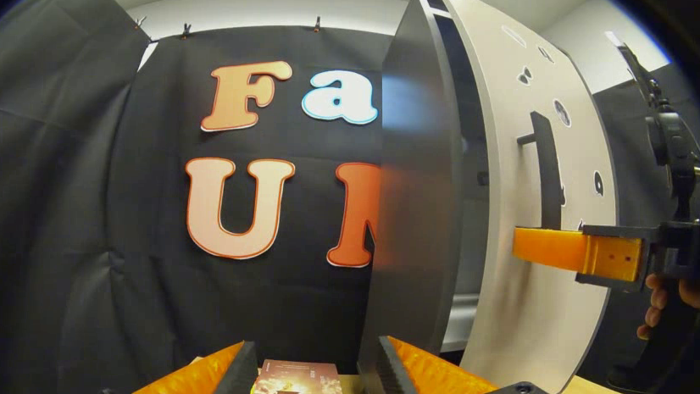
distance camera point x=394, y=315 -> About 39.0 cm from the camera.
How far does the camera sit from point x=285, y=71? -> Around 80.4 cm.
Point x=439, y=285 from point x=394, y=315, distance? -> Estimated: 16.3 cm.
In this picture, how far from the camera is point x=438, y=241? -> 29.4 cm from the camera.
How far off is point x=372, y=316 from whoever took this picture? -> Approximately 52.2 cm.
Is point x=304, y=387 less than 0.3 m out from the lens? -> No.
